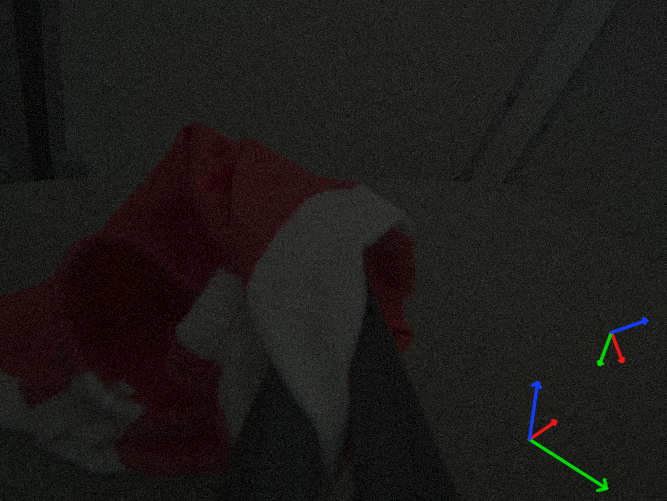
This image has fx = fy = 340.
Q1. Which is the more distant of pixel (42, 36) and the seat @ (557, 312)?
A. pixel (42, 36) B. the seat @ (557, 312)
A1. A.

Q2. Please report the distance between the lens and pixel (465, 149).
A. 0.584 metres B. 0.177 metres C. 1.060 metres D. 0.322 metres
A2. C.

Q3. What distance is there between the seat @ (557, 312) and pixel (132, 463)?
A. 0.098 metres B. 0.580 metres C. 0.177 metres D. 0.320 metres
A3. D.

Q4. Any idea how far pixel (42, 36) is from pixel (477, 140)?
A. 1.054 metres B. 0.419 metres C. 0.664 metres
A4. A.

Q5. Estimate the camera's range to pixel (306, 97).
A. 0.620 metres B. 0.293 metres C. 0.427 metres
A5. A.

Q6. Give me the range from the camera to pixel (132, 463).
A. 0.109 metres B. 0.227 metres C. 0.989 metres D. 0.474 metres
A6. A.

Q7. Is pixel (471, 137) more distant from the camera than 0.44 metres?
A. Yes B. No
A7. A.

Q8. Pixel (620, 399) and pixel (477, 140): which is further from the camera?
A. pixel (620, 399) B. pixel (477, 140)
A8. B.

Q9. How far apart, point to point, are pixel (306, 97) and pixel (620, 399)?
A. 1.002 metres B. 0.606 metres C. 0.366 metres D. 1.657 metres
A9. B.

